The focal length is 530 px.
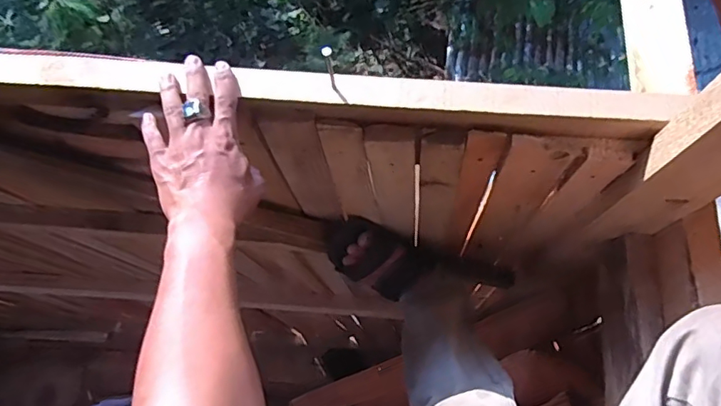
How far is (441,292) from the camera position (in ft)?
2.66

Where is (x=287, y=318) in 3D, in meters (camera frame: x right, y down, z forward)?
(-0.333, 0.533, 2.480)

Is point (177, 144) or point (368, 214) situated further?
point (368, 214)

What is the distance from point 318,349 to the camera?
2520 mm

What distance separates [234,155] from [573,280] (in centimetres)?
70.6

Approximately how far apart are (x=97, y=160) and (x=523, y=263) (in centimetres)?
75.5

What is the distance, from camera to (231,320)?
0.36 meters

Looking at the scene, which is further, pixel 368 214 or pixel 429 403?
pixel 368 214

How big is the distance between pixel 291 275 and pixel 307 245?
2.696 ft

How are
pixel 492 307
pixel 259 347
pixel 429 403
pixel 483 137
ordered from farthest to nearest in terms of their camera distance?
pixel 259 347 > pixel 492 307 > pixel 429 403 > pixel 483 137

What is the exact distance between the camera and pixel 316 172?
2.113 feet

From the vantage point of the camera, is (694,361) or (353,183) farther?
(353,183)

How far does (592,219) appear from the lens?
0.66 metres

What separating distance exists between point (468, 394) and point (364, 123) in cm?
31.4

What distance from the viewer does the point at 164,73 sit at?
0.52 metres

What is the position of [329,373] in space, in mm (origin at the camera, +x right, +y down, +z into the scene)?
(-141, 814, 2551)

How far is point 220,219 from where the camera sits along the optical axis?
43.6 centimetres

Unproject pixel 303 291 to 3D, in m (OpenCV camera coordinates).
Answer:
(-0.167, 0.265, 1.608)

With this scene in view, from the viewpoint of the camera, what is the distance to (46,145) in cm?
63.4

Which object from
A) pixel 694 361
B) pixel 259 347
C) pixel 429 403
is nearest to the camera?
pixel 694 361

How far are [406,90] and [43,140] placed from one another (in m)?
0.41

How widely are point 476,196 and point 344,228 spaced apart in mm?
226

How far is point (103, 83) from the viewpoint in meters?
0.53
